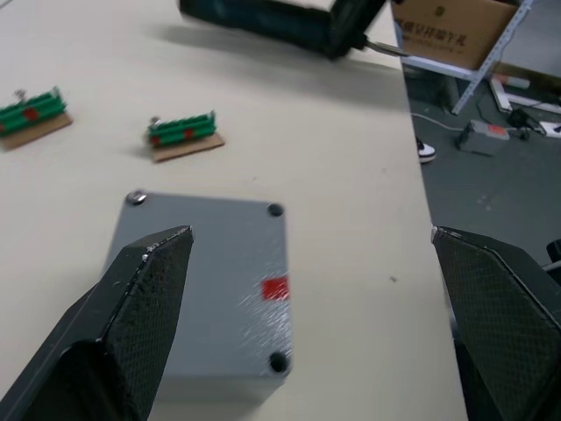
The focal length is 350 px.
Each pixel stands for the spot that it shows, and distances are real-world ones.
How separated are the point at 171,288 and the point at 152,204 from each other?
79mm

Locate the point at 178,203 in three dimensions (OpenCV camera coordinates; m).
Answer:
(-0.046, -0.002, 0.155)

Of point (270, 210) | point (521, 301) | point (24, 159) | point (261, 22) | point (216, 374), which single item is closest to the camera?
point (521, 301)

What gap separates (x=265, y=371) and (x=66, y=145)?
211 millimetres

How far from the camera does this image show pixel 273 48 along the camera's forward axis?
35.1 centimetres

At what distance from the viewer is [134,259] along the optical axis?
71mm

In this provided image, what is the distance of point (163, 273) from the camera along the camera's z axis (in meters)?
0.078

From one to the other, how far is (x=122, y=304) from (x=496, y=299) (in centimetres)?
7.4

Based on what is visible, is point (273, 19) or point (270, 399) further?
point (273, 19)

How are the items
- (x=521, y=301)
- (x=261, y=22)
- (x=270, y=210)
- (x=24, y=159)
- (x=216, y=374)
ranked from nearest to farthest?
(x=521, y=301) < (x=216, y=374) < (x=270, y=210) < (x=24, y=159) < (x=261, y=22)

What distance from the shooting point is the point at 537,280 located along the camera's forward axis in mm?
66

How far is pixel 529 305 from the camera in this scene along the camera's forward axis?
0.203 ft

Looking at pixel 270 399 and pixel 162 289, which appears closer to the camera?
pixel 162 289

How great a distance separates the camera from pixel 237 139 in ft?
0.877

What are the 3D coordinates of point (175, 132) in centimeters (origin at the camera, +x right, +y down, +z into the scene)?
(-7.2, -5.3, 23.6)

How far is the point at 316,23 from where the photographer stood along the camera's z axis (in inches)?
12.81

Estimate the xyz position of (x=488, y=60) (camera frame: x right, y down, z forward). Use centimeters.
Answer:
(82.8, -59.5, 136.5)

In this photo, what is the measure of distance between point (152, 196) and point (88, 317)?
10.2 centimetres

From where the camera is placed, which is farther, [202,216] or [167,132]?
[167,132]

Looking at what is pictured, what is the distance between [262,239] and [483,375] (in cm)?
9.6

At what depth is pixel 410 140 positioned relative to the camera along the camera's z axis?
0.304 m

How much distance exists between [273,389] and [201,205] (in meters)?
0.084

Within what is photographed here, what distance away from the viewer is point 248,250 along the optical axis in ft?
0.485
